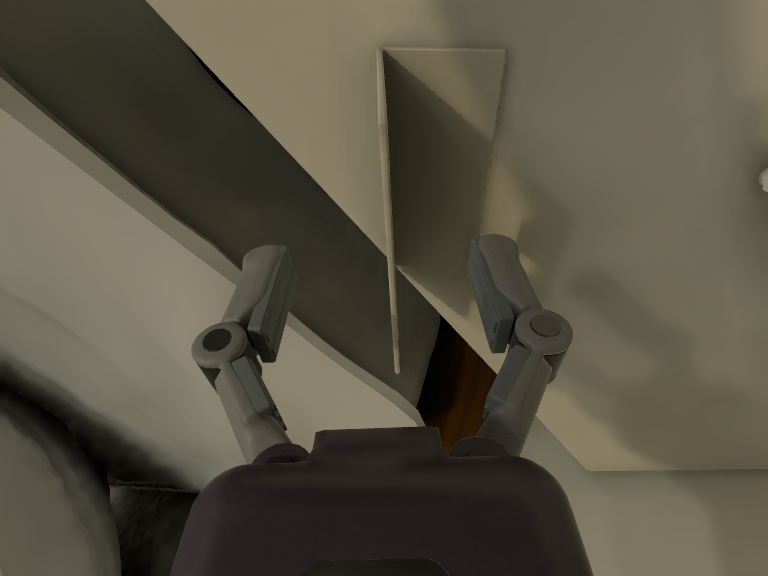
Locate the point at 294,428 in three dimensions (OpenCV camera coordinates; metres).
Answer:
(-0.060, 0.094, 0.257)

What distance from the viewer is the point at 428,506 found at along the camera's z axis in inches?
2.07

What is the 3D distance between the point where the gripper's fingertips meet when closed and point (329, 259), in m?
0.183

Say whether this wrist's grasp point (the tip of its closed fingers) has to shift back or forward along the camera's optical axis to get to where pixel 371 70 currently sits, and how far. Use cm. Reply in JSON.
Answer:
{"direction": "forward", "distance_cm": 2.0}

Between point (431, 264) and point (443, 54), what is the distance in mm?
91

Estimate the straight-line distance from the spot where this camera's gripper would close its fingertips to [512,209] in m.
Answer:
0.072

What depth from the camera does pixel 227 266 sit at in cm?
19.3

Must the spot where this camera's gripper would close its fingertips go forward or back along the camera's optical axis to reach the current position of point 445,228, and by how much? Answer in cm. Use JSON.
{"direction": "forward", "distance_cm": 5.4}

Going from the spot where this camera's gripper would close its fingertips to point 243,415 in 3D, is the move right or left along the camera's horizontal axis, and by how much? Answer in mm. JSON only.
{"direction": "left", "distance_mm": 28}

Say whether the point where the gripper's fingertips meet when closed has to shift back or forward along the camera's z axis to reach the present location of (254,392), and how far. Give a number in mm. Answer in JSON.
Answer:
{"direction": "back", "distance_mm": 38}

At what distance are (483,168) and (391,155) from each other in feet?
0.123

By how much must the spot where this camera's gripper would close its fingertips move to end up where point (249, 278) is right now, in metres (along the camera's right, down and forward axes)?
(-0.037, 0.003, -0.012)

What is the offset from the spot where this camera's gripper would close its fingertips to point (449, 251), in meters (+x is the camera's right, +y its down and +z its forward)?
(0.032, -0.012, 0.062)

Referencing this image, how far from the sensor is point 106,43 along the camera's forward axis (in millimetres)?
232

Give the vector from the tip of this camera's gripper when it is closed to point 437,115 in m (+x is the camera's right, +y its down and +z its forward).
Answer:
(0.021, -0.057, 0.021)

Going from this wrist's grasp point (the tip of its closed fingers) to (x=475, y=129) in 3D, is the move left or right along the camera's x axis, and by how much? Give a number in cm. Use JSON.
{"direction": "right", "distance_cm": 3.4}

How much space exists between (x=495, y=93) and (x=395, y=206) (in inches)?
2.44

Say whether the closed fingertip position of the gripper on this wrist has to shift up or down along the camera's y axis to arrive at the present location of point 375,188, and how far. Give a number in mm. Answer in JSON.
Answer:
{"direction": "up", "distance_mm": 39}

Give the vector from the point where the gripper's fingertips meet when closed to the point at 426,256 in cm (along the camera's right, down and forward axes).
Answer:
(2.2, -1.0, 6.8)

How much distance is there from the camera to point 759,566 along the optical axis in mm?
206
